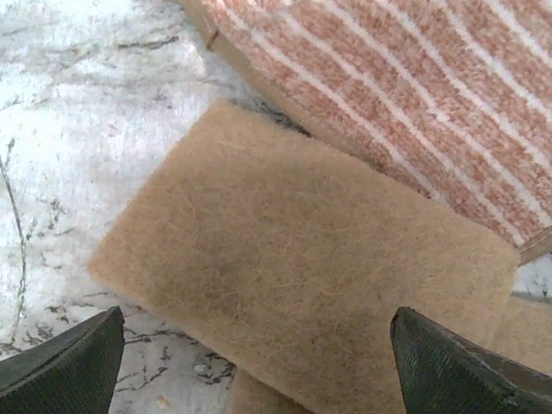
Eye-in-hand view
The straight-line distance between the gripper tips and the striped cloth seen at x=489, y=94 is 13.6cm.
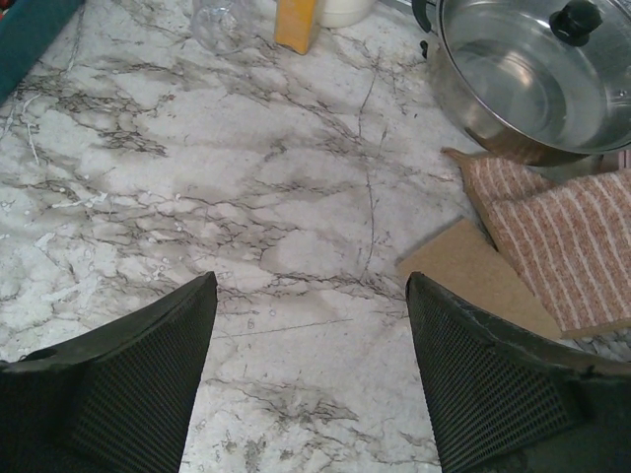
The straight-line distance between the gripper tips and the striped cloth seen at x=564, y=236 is 33.3cm.
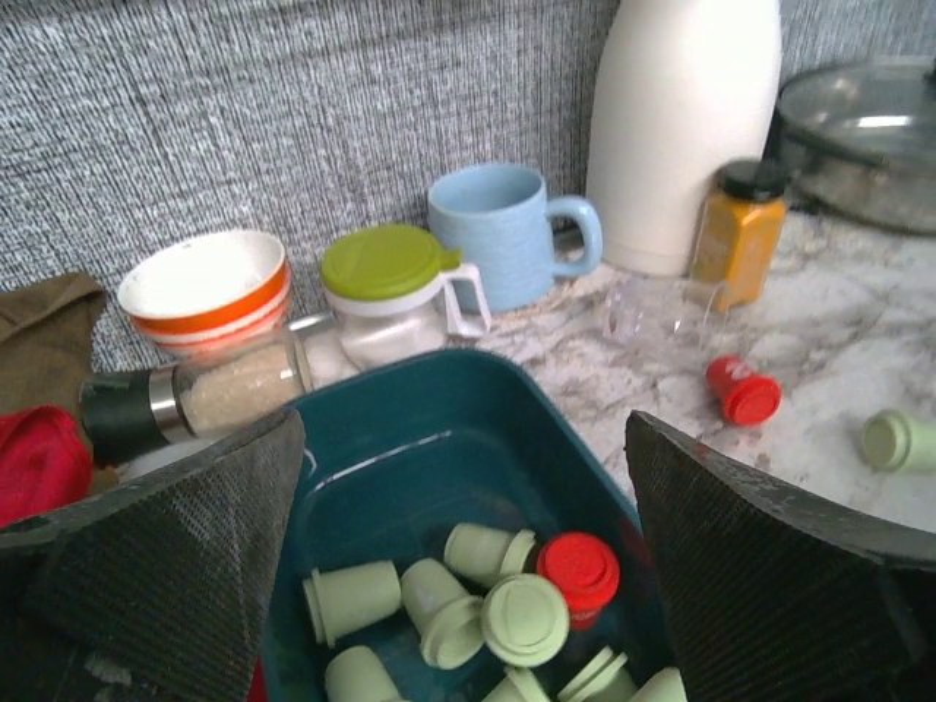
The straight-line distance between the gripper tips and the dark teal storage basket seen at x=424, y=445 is 21.4cm.
